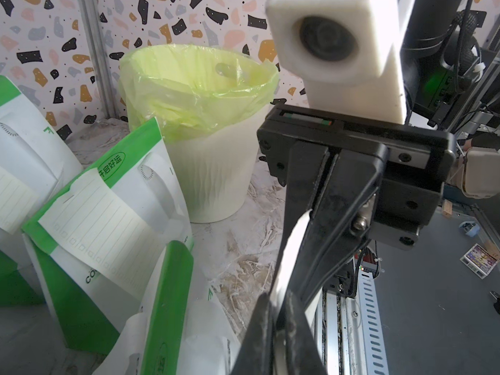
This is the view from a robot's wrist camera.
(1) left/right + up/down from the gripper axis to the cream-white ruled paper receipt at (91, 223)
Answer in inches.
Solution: Left 7.4in, then down 2.6in.
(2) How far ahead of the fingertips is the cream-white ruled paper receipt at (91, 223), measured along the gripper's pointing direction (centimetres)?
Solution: Around 13.0cm.
